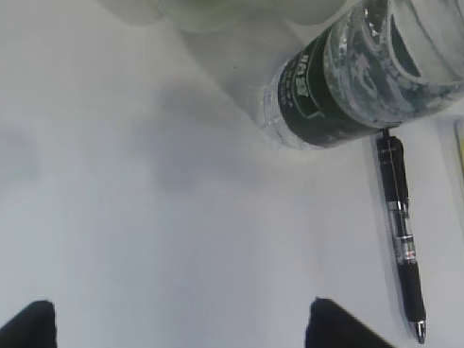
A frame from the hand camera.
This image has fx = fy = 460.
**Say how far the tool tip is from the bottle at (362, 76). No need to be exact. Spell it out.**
thirteen centimetres

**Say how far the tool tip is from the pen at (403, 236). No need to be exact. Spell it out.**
twenty-four centimetres

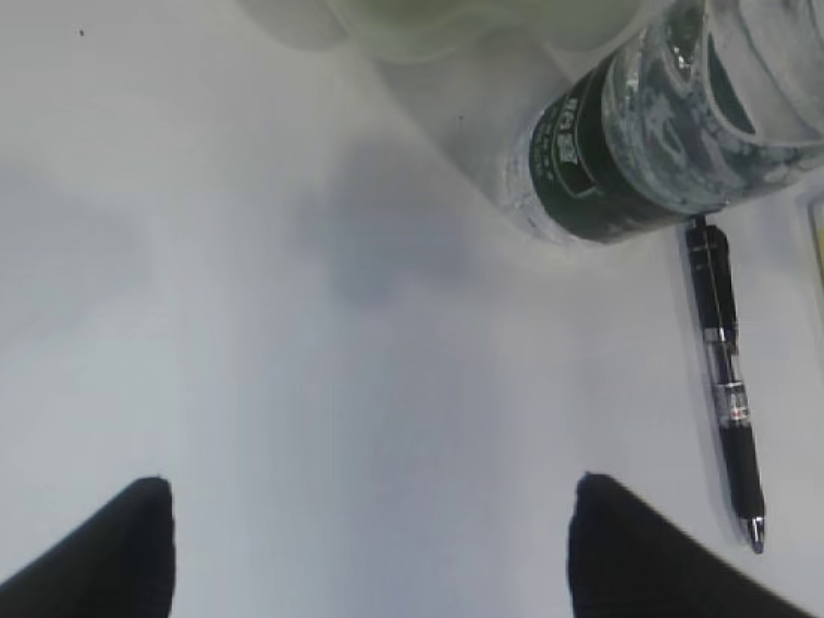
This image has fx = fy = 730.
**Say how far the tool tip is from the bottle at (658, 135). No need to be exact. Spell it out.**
thirteen centimetres

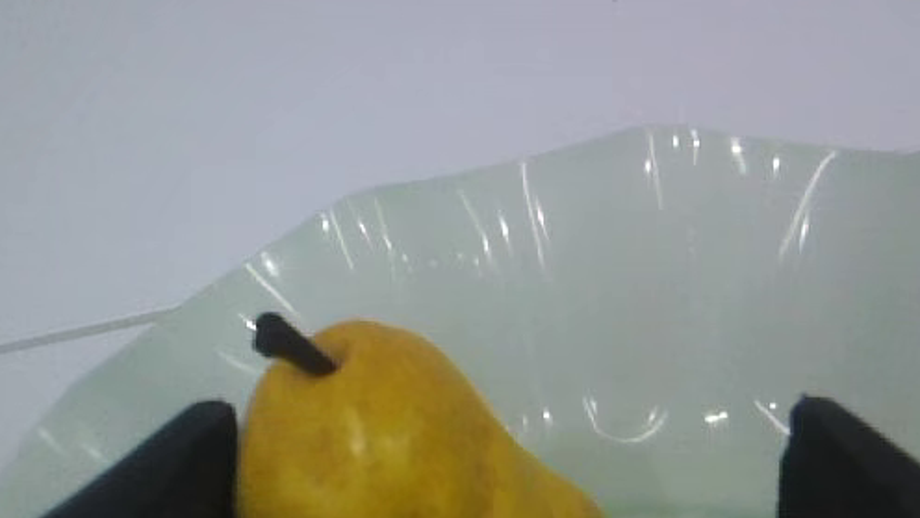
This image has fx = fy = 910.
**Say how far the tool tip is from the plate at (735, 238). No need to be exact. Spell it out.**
eleven centimetres

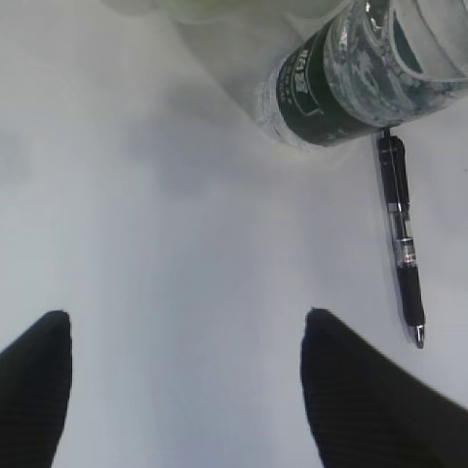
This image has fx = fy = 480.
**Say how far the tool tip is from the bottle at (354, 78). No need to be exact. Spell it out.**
thirteen centimetres

